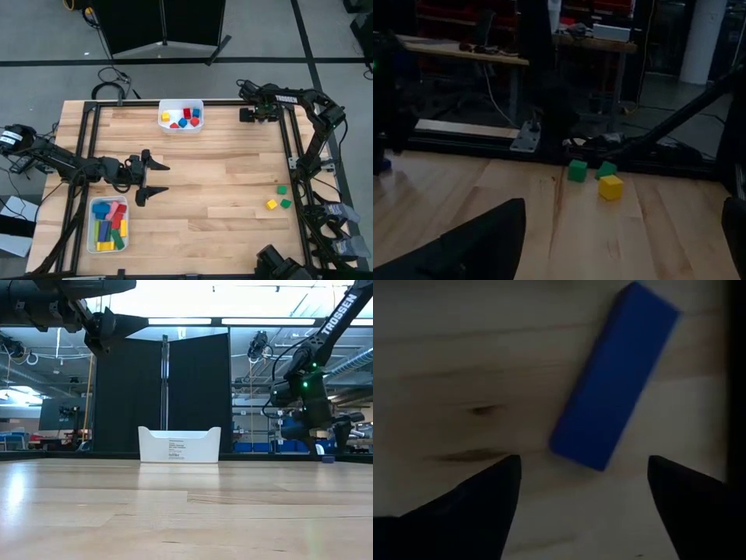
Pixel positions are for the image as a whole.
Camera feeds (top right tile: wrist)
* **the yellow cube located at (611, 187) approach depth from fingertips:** 395 millimetres.
